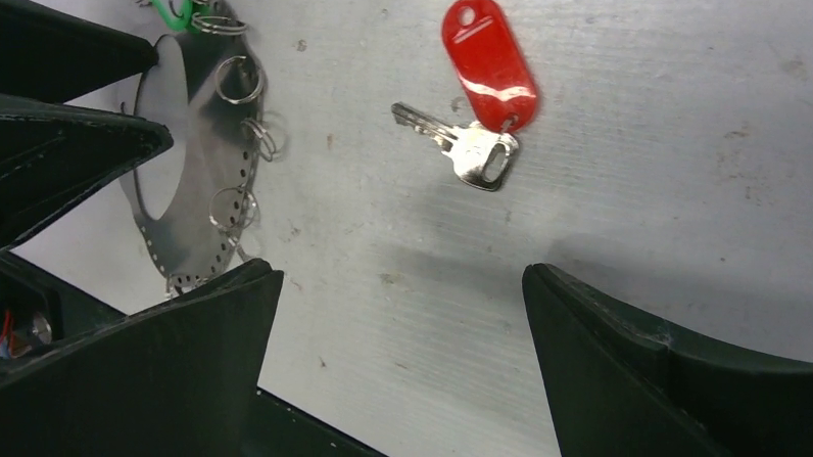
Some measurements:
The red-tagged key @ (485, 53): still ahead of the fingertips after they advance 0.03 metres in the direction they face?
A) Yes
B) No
A) Yes
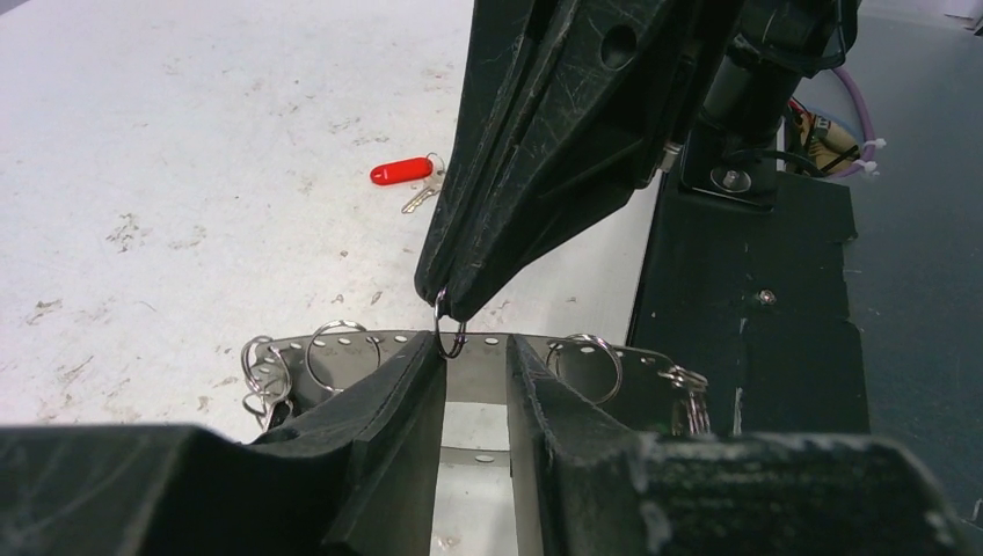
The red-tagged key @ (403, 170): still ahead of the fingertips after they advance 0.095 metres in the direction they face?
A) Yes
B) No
A) Yes
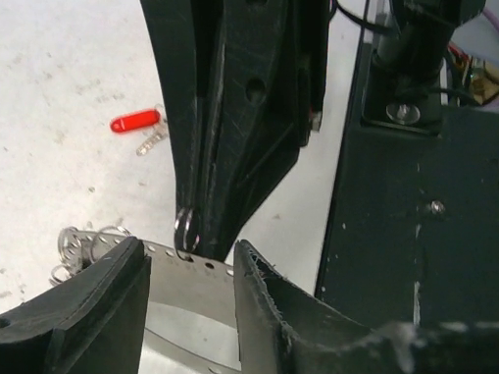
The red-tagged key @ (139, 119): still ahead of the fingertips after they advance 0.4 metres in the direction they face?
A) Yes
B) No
B) No
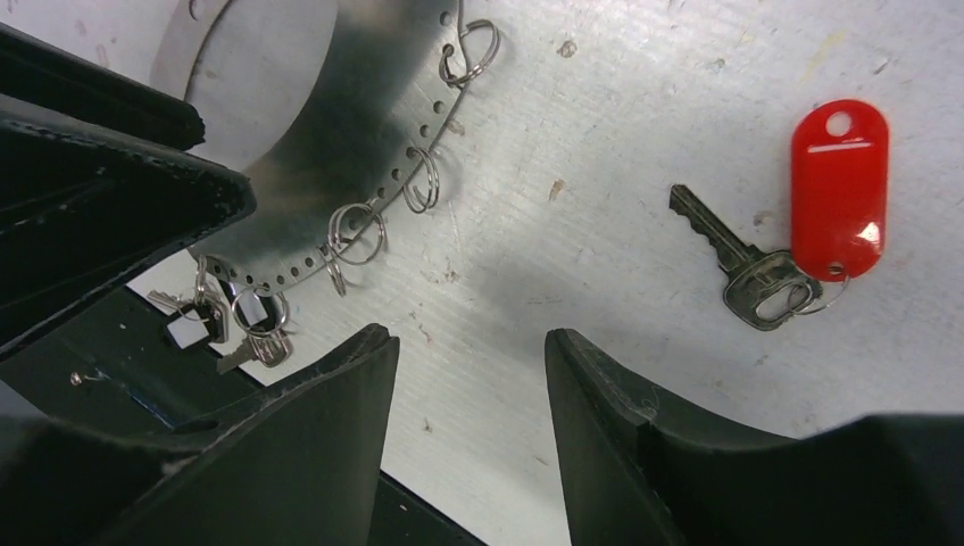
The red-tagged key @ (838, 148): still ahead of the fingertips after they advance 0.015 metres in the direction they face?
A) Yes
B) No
A) Yes
